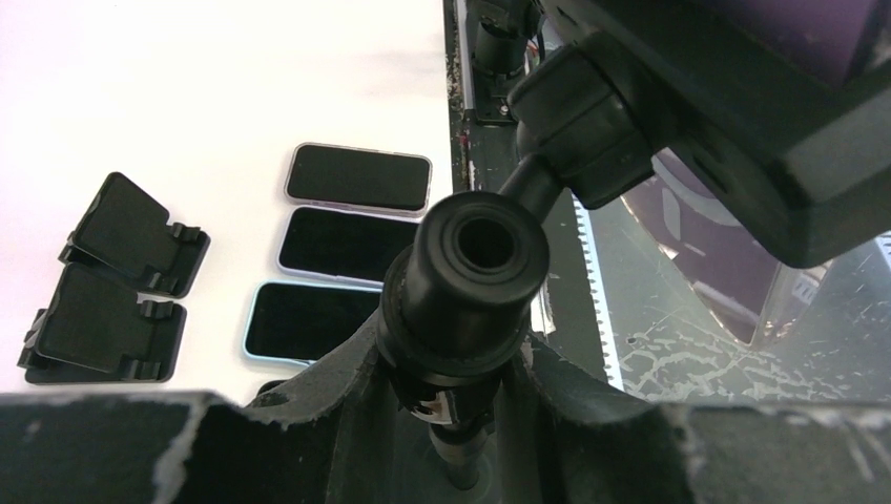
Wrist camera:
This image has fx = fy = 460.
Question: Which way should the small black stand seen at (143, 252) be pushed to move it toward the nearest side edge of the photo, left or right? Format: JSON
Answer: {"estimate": "left"}

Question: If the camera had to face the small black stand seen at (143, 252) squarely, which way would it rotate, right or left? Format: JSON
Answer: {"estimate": "left"}

